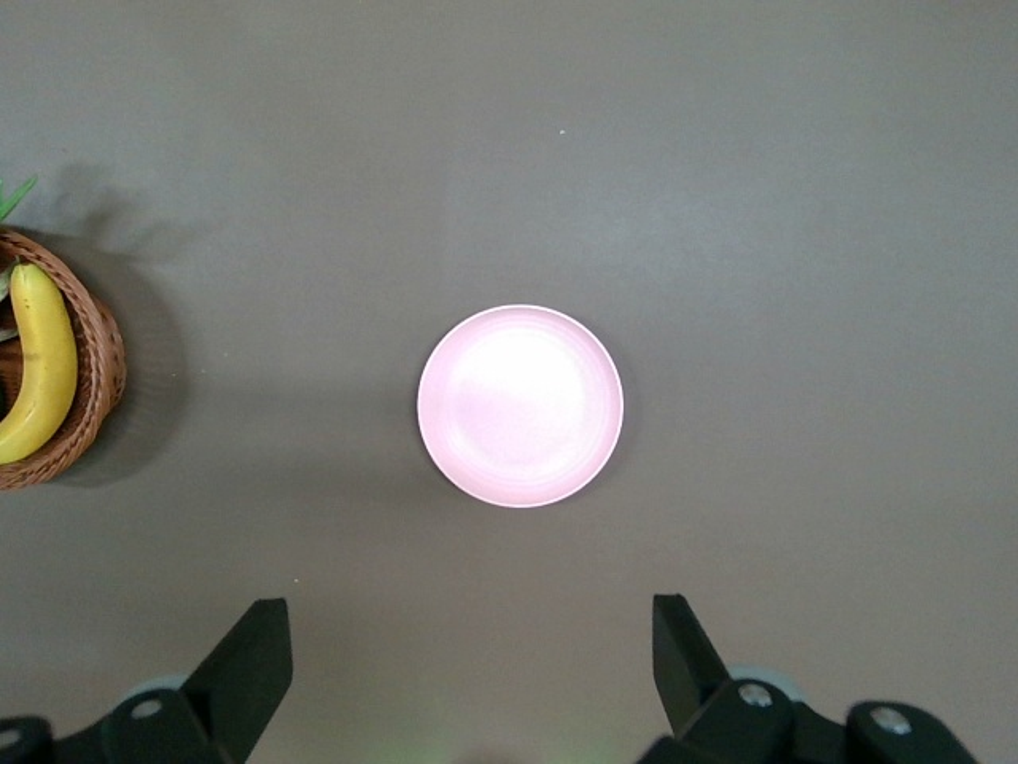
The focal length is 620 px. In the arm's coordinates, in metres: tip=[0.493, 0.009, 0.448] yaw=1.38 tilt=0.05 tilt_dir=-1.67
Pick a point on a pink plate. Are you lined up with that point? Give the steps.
Pink plate: pixel (520, 389)
Where the gripper would land: (521, 390)
Error right in the image ≈ 0.001 m
Error up in the image ≈ 0.002 m
Image right, in the arm's axes = (cos(yaw), sin(yaw)) = (cos(1.38), sin(1.38)) = (0.190, 0.982)
Image up, in the arm's axes = (-sin(yaw), cos(yaw)) = (-0.982, 0.190)
Move = error right × image right + error up × image up = 0.001 × (0.190, 0.982) + 0.002 × (-0.982, 0.190) = (-0.002, 0.001) m
Target = tip + move = (0.493, 0.009) + (-0.002, 0.001) = (0.491, 0.010) m
Length of the move = √((-0.002)² + 0.001²) = 0.002 m
Lined up (within 0.02 m)? 0.002 < 0.02, so yes
